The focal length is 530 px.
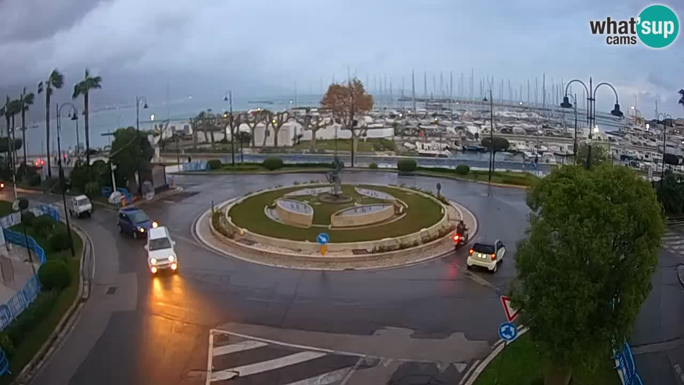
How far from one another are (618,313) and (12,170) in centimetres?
5229

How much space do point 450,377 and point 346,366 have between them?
280cm

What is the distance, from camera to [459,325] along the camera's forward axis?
1689 centimetres

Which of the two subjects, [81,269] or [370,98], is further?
[370,98]

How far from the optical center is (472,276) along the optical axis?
843 inches

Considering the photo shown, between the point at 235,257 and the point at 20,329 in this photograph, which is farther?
the point at 235,257

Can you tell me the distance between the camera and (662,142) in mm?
74875

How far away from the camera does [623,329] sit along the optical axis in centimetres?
1081

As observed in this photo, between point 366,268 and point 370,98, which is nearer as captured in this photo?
point 366,268

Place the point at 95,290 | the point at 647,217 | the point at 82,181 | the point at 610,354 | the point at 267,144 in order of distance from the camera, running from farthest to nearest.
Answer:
the point at 267,144, the point at 82,181, the point at 95,290, the point at 610,354, the point at 647,217

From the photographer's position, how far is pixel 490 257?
21438 mm

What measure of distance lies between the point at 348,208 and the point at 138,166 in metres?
16.6

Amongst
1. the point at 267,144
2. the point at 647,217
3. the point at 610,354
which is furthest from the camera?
the point at 267,144

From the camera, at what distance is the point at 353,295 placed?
19438mm

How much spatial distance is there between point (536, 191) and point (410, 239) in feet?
44.5

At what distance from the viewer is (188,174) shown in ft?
156

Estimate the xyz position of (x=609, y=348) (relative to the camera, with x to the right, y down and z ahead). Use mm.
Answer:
(5687, 3305, 11234)

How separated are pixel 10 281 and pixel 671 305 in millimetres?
26229

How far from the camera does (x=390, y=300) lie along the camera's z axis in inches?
744

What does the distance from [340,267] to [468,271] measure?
5.34 meters

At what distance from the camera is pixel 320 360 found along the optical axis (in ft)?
48.7

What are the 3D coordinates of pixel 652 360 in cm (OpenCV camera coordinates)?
(874, 474, 1492)

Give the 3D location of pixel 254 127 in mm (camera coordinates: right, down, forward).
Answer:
(-11593, -8615, 70250)
